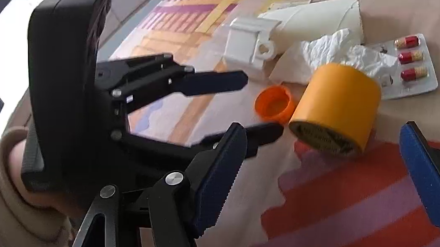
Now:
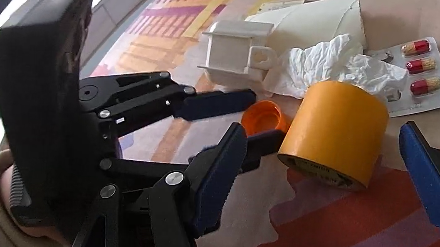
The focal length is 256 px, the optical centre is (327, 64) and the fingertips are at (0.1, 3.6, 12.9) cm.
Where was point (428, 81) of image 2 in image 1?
[416, 70]
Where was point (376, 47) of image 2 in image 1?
[373, 41]
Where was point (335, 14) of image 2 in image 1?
[338, 13]
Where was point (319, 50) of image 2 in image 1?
[323, 41]
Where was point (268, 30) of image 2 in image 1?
[277, 26]
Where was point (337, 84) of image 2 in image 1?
[339, 67]
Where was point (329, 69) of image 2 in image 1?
[332, 57]
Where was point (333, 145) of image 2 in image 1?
[335, 113]
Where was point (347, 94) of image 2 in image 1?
[346, 74]
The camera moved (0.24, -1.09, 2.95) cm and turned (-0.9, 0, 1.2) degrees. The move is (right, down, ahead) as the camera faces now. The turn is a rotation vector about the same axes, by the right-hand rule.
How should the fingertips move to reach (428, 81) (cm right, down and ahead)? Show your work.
Same point in image 1: (416, 70)
Lens distortion: small
Without the rotation = (416, 70) rotated by (0.9, 0, -1.2) degrees = (416, 64)
Disparity in y = 64 − 81 = -17 px
Pixels from centre = 64 − 64 = 0 px
Depth = (focal length × move down − pixels from centre × move ahead) / disparity = (256 × (-1.09) − 0 × 2.95) / (-17) = (-279.04 − 0) / (-17) = -279.04 / (-17) = 16.4 cm
Right of the camera ≈ 6.8 cm
Down from the camera ≈ 1.2 cm
From the fingertips = (right, down, depth) − fingertips = (6.8, 1.2, 16.4) − (0.1, 3.6, 12.9) = (6.7, -2.4, 3.5) cm
Would closing now pinch that exact spot? no
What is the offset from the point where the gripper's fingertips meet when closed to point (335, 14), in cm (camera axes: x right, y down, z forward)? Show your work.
Same point in image 1: (338, 13)
Lens distortion: small
Without the rotation = (338, 13) rotated by (0.9, 0, -1.2) degrees = (337, 9)
Disparity in y = 9 − 14 = -5 px, too small to triangulate
Depth by eye ≈ 18.7 cm
Right of the camera = (x − centre x) × depth / focal length = (335 − 327) × 18.7 / 256 = 0.6 cm
Down from the camera = (y − centre y) × depth / focal length = (14 − 64) × 18.7 / 256 = -3.7 cm
From the fingertips = (right, down, depth) − fingertips = (0.6, -3.7, 18.7) − (0.1, 3.6, 12.9) = (0.5, -7.3, 5.8) cm
Would closing now pinch that exact spot? no
